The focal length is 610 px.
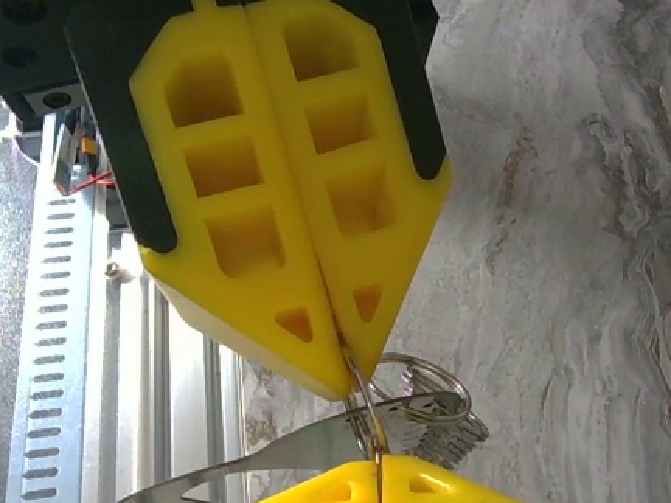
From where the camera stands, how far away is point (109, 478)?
34.2 centimetres

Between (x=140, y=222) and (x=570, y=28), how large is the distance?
1.603ft

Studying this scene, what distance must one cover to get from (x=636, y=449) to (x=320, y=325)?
324 mm

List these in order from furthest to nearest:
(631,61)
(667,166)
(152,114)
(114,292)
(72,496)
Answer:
(631,61), (667,166), (114,292), (72,496), (152,114)

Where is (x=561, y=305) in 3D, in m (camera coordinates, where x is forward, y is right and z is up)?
(0.384, 0.146, -0.035)

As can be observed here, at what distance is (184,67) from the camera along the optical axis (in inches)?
3.74

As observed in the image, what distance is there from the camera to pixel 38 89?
5.01 inches

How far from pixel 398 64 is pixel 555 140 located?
1.234 feet

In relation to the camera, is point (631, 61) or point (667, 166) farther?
point (631, 61)

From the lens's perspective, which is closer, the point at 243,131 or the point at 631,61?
the point at 243,131

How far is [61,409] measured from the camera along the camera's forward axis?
35.9 centimetres

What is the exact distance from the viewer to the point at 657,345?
372 mm

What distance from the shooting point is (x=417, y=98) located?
0.328 feet

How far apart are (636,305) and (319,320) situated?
0.350 m

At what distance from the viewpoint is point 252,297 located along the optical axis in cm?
9.4

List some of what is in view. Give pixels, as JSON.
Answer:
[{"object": "toothed key", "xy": [440, 432]}, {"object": "thin metal keyring", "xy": [367, 404]}]

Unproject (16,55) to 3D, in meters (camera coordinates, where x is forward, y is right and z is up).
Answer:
(0.115, -0.059, 0.036)

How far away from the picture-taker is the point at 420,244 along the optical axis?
3.94 inches
